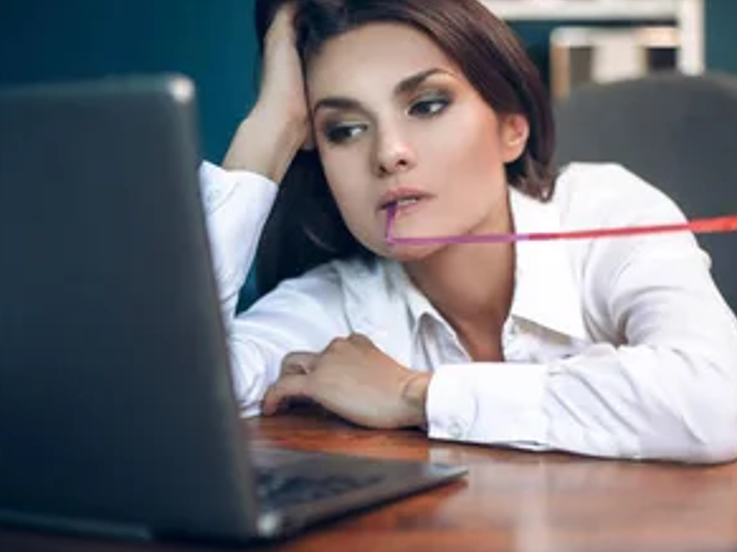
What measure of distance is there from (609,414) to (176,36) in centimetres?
325

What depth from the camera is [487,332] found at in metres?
1.58

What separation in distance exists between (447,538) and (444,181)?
0.75m

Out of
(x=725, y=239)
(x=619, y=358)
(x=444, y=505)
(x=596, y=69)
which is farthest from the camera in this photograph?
(x=596, y=69)

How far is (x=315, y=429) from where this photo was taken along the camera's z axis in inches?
42.9

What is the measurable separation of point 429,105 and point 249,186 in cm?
20

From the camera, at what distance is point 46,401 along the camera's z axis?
2.17 ft

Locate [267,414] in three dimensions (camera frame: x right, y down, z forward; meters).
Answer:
(-0.09, 0.12, 1.18)

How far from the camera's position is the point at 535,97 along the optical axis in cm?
149

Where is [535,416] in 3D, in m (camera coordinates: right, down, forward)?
(0.12, 0.10, 0.97)

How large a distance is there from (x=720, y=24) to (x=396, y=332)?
269 cm

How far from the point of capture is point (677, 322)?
106 cm

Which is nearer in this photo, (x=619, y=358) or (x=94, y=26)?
(x=619, y=358)

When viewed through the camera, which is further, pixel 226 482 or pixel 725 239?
pixel 725 239

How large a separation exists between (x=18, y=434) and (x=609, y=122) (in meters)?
1.23

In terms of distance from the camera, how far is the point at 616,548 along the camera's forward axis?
0.64 metres

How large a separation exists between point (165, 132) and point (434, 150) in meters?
0.82

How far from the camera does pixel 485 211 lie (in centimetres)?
144

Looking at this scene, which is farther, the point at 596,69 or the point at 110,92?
the point at 596,69

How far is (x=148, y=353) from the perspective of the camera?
0.61 meters

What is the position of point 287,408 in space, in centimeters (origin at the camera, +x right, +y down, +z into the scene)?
(-7, 12, 122)

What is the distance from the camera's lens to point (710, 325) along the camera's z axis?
1039 mm

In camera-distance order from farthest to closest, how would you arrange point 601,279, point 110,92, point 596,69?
point 596,69, point 601,279, point 110,92
